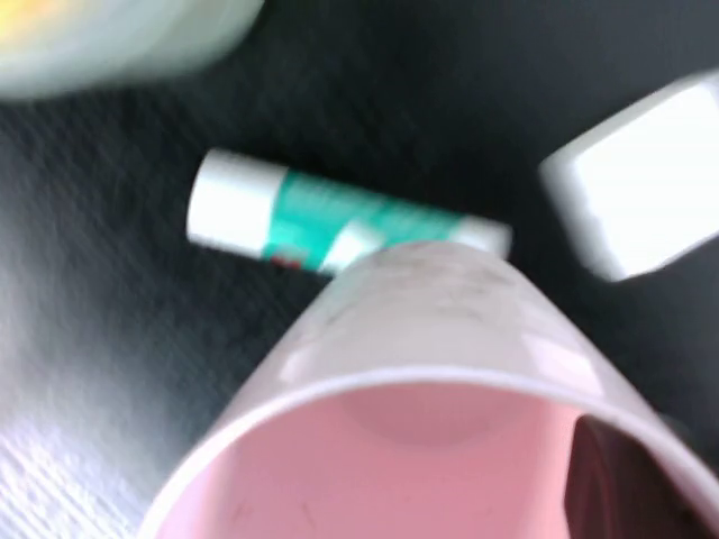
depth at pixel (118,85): 19.1 cm
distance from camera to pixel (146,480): 21.6 cm
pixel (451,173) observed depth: 19.3 cm
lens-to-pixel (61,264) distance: 20.1 cm
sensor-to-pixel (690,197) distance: 19.0 cm
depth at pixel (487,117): 18.9 cm
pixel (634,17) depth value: 18.0 cm
